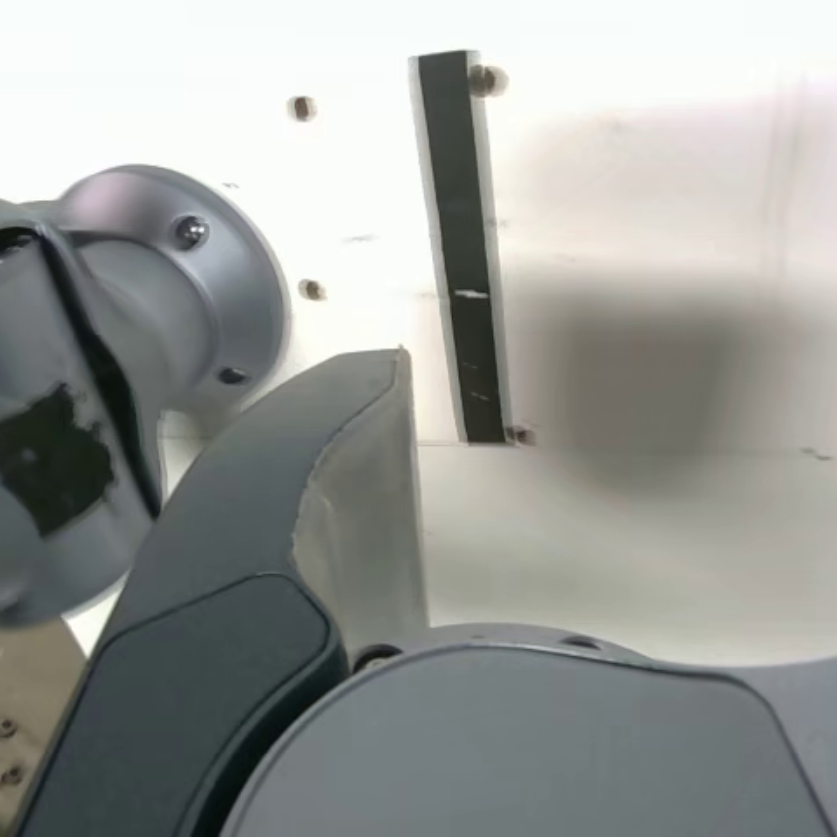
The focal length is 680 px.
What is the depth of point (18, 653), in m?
2.02
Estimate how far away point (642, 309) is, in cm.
24.2
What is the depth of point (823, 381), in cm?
24.1
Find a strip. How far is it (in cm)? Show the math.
Location: (459, 244)
Opposite edges: (449, 51), (486, 443)
Span in the image = √((486 − 449)² + (443 − 51)²) = 394 px
True span ≈ 14.8 cm
Distance = focal length × true span / span in the image = 680 × 14.8 / 394 = 25.5 cm
